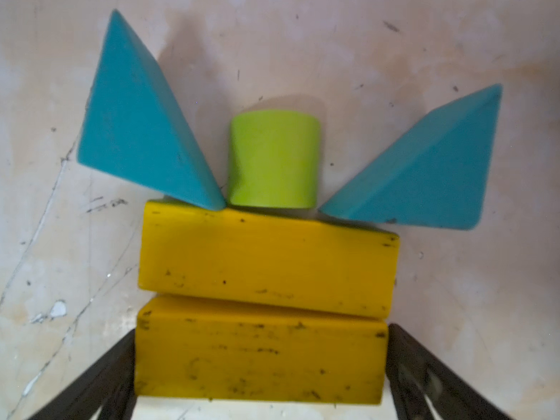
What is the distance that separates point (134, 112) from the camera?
0.063 metres

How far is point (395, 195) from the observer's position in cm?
7.3

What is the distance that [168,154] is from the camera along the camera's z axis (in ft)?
0.212

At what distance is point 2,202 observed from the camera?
0.279ft

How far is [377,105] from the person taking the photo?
101 millimetres

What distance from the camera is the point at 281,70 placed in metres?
0.095

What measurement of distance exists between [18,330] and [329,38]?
0.166 metres

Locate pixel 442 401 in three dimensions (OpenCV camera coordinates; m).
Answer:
(0.046, 0.051, 0.073)

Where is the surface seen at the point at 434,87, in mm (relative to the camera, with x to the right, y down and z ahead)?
(62, -46, 103)

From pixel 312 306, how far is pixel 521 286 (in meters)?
0.095

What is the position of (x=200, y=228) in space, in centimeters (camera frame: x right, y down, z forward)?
(-2.8, 0.6, 8.1)

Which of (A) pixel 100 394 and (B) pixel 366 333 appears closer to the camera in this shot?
(A) pixel 100 394

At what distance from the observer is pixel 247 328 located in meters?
0.083

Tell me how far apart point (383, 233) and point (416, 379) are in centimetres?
4.5

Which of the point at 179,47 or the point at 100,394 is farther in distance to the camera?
the point at 179,47

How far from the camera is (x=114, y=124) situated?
0.062m

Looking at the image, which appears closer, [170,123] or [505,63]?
[170,123]

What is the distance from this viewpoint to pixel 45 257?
0.290 feet

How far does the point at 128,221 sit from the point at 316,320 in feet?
0.264

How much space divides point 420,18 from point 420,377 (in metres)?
0.123

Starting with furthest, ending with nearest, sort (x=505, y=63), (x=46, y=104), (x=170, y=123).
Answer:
(x=505, y=63) > (x=46, y=104) > (x=170, y=123)

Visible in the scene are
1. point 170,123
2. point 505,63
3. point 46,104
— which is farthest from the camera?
point 505,63

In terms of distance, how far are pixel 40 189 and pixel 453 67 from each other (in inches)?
6.74
